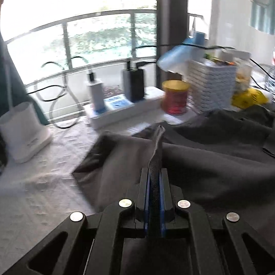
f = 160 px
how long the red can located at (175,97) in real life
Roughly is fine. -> Approx. 0.08 m.
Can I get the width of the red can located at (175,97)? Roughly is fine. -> Approx. 0.05 m.
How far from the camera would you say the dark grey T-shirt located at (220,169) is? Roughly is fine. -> Approx. 0.18 m.
